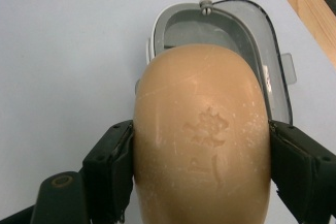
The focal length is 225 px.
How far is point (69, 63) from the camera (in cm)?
18.9
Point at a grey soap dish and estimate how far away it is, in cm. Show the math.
Location: (273, 66)
Edges: (158, 14), (282, 69)
Size in the image = √((282 − 158)² + (69 − 14)²) = 136 px
True size ≈ 9.7 cm
Distance = focal length × true size ÷ size in the image = 225 × 9.7 ÷ 136 = 16.0 cm
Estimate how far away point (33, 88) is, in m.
0.182
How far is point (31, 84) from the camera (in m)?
0.182
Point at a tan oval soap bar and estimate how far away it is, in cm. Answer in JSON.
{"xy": [201, 143], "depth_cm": 7.1}
